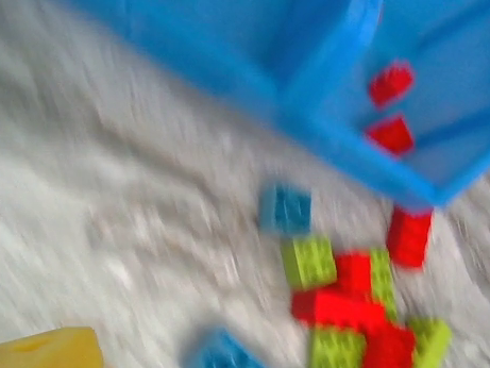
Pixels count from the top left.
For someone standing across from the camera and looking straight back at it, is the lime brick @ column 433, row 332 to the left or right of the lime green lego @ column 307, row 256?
left
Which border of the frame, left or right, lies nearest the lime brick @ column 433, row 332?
right
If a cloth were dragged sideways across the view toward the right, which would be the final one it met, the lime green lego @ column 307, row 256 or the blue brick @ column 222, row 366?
the lime green lego
